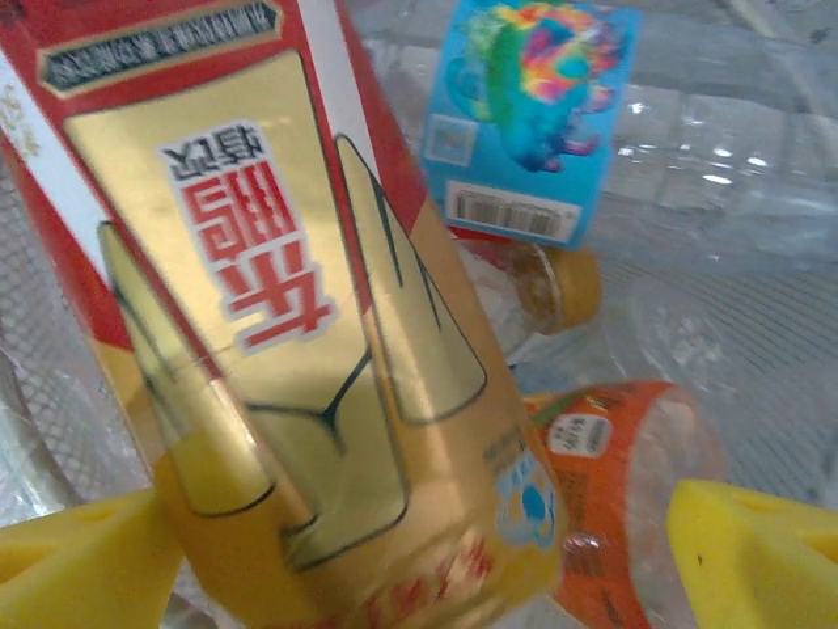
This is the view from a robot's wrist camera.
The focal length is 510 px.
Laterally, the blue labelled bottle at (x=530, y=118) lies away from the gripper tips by 28 millimetres right.
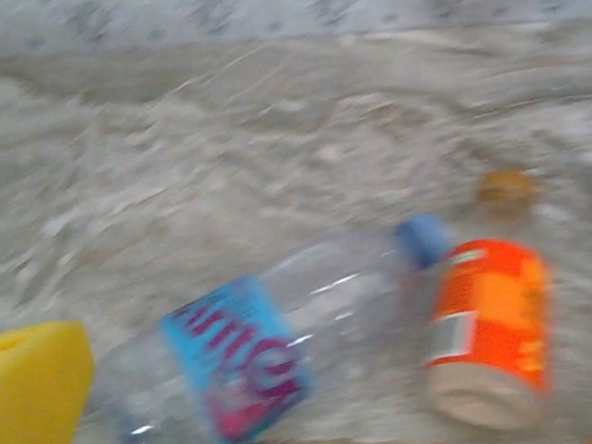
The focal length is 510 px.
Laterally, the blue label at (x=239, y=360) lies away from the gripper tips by 44 millimetres left.
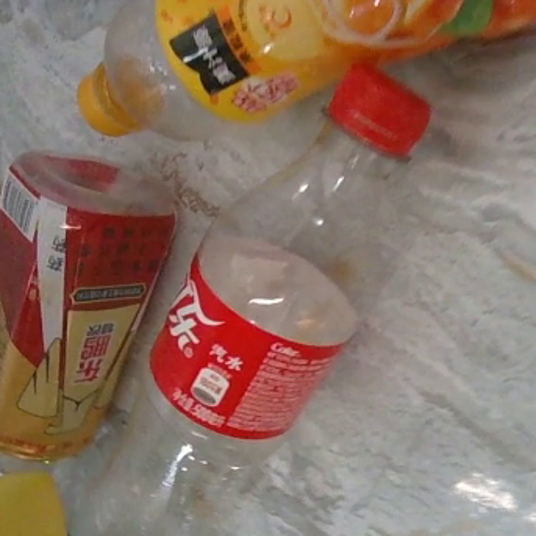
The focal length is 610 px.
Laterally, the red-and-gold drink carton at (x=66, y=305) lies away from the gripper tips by 124 millimetres left.
